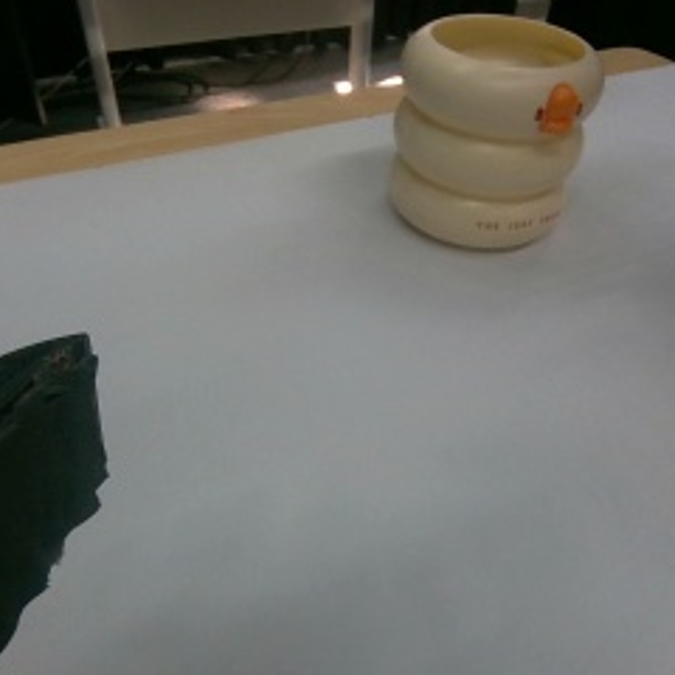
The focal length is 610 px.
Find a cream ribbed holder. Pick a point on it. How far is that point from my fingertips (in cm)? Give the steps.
Where the fingertips would meet: pixel (395, 378), depth ≈ 11.4 cm
Cream ribbed holder: pixel (502, 74), depth ≈ 27.8 cm
Ahead = object depth - fingertip depth = 27.8 - 11.4 = 16.4 cm
Right of the fingertips ≈ 6.3 cm
Down from the fingertips ≈ -12.8 cm
Total distance = √(ahead² + right² + down²) = √(16.4² + 6.3² + (-12.8)²) = 21.7 cm
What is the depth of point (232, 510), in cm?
21.9
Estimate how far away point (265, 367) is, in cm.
27.1
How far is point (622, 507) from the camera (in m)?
0.227
